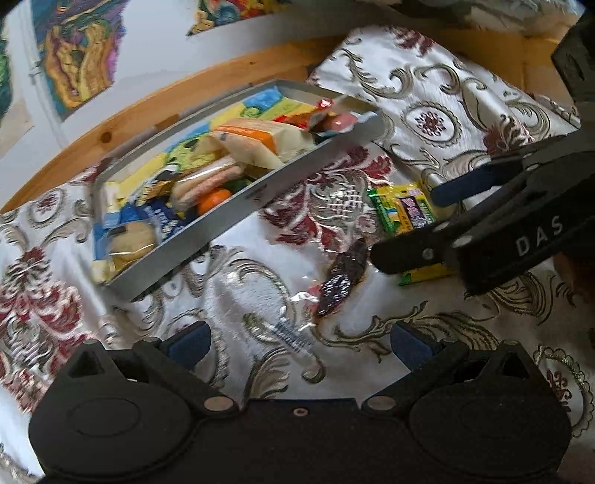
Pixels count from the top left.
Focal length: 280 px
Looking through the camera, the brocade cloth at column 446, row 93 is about 26.9 cm away.
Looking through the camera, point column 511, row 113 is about 19.9 cm away.
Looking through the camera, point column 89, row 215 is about 26.2 cm away.
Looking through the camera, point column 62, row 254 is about 21.5 cm away.
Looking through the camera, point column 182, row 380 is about 6.8 cm away.
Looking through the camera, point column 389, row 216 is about 24.2 cm away.
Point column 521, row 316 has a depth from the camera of 15.2 cm.
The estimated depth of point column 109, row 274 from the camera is 20.8 cm.
